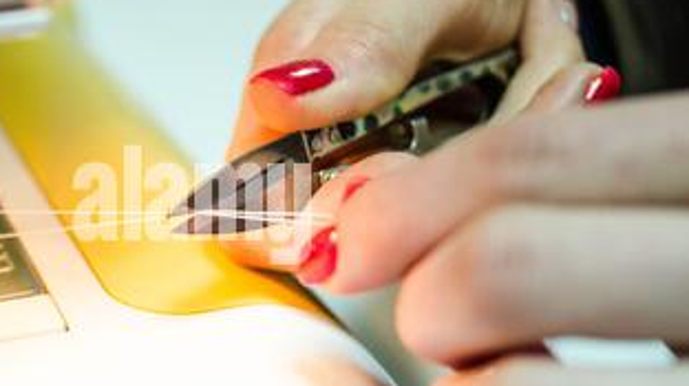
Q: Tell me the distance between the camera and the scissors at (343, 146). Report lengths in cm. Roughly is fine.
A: 37
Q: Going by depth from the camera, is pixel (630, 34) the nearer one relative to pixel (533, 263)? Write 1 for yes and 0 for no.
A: 0
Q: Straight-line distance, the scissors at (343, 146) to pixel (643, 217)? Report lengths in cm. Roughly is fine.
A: 10
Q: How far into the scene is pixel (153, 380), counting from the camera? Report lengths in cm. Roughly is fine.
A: 32
